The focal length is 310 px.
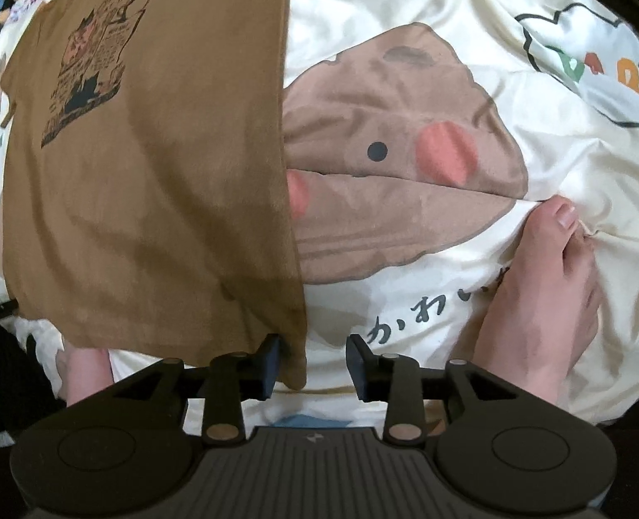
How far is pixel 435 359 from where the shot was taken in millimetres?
168

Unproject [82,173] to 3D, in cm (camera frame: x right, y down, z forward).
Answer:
(-22.7, -8.5, 22.3)

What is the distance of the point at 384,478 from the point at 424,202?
0.437 feet

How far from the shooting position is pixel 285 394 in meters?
0.197

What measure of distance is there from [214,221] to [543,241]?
0.187m

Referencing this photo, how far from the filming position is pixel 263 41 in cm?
17.5

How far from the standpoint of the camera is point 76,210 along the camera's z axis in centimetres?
22.0

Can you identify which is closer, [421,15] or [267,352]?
[267,352]

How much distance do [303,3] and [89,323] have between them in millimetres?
316

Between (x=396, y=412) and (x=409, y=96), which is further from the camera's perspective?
(x=409, y=96)

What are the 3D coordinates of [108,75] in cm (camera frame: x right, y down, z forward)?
(-22.0, -19.5, 22.3)

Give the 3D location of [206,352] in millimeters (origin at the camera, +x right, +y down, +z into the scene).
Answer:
(-75, 62, 189)

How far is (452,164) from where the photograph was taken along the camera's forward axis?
0.143 meters

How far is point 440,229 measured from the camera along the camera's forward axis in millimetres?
150

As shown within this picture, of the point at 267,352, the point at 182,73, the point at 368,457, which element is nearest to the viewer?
the point at 368,457

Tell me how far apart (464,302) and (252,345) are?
0.425 ft

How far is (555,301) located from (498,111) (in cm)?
10.4

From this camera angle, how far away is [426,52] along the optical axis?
0.144 meters

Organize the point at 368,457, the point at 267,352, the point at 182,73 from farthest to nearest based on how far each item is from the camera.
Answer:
the point at 182,73 → the point at 267,352 → the point at 368,457

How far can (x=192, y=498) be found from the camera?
0.115ft

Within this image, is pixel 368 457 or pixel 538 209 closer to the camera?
pixel 368 457

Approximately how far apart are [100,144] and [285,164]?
0.650 feet

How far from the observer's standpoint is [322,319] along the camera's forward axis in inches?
7.04
